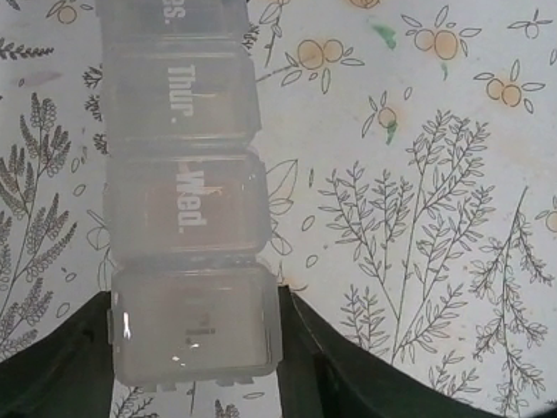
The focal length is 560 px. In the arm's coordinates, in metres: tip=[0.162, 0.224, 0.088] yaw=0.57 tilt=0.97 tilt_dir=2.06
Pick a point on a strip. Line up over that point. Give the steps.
Strip: at (181, 114)
Spot straight below the gripper: (197, 305)
Gap right in the image ≈ -0.005 m
Gap up in the image ≈ 0.048 m
Image right, in the arm's axes = (cos(yaw), sin(yaw)) = (cos(0.57), sin(0.57)) = (0.842, 0.540)
Image up, in the arm's axes = (-sin(yaw), cos(yaw)) = (-0.540, 0.842)
Move = gap right · image right + gap up · image up = -0.005 · (0.842, 0.540) + 0.048 · (-0.540, 0.842) = (-0.030, 0.038) m
New position = tip + move = (0.162, 0.224) + (-0.030, 0.038) = (0.132, 0.262) m
Length of the move = √((-0.030)² + 0.038²) = 0.048 m
Lined up before moving (within 0.02 m)? 0.048 ≥ 0.02, so no
